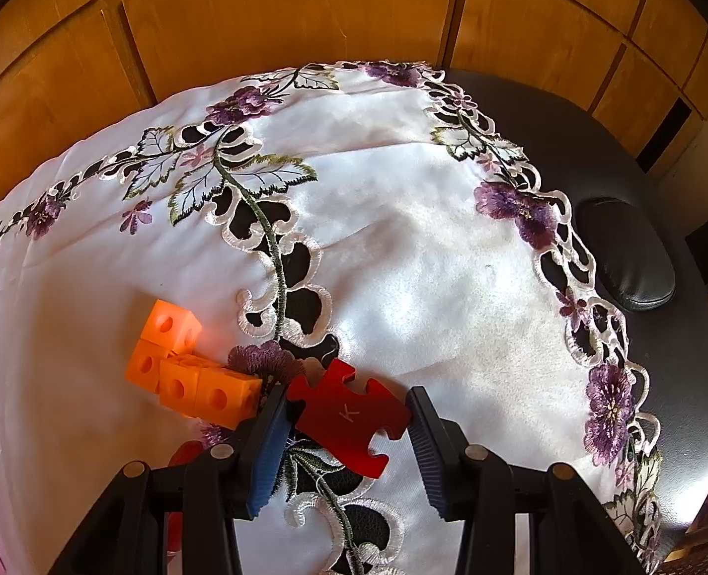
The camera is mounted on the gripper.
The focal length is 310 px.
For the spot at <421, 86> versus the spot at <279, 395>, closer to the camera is the spot at <279, 395>.
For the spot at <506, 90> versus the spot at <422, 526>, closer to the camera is the spot at <422, 526>.
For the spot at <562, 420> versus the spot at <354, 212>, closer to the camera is the spot at <562, 420>.
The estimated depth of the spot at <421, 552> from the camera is 9 centimeters.
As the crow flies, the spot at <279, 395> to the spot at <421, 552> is 9 centimeters.
